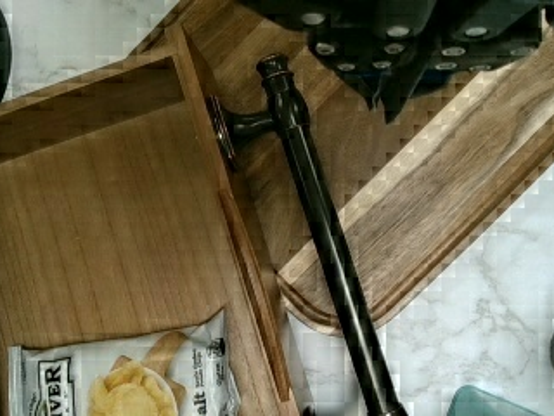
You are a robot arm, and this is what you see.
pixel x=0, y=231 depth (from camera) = 17.6 inches.
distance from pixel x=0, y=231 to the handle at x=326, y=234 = 10.9 inches.
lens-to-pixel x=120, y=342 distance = 15.9 inches.
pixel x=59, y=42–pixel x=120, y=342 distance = 10.8 inches.
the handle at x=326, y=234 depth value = 14.4 inches.
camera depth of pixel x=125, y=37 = 18.8 inches.
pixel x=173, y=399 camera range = 14.9 inches.
